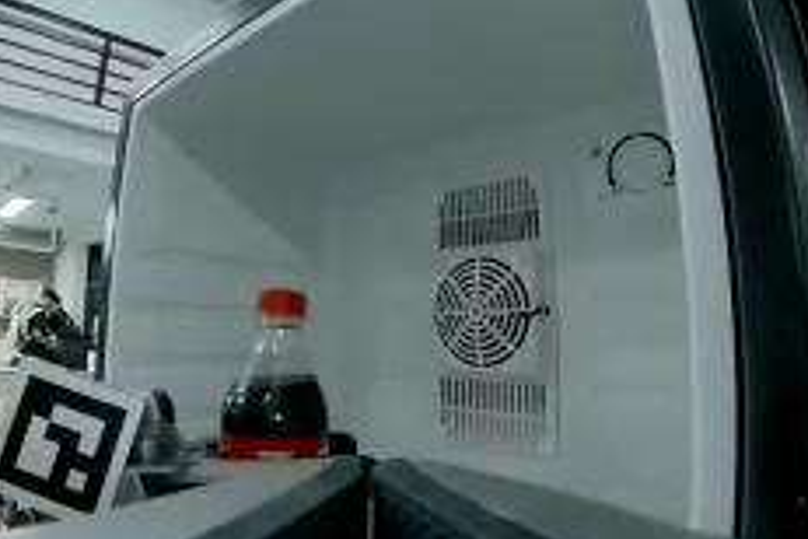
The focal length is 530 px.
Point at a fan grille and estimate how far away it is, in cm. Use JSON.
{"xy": [487, 313], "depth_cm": 38.3}
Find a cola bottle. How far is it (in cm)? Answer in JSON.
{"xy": [278, 386], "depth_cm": 27.6}
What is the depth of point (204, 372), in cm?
39.6
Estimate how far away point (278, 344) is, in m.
0.290
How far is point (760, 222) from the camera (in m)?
0.084
